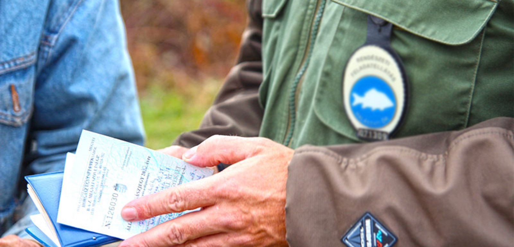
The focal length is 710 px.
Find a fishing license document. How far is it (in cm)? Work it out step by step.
Position in the image: (117, 183)
Edges: (60, 199), (209, 168)
Apparent size = sqrt((209 - 60)^2 + (199 - 168)^2) = 152 px
Real size: about 11.8 cm
Depth = focal length * real size / apparent size = 710 * 11.8 / 152 = 55.1 cm
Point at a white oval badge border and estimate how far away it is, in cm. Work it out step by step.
Position in the image: (381, 74)
Edges: (366, 45), (388, 132)
Apparent size = sqrt((388 - 366)^2 + (132 - 45)^2) = 90 px
Real size: about 7.7 cm
Depth = focal length * real size / apparent size = 710 * 7.7 / 90 = 60.7 cm
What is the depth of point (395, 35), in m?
0.604
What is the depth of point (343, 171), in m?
0.565
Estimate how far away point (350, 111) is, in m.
0.629
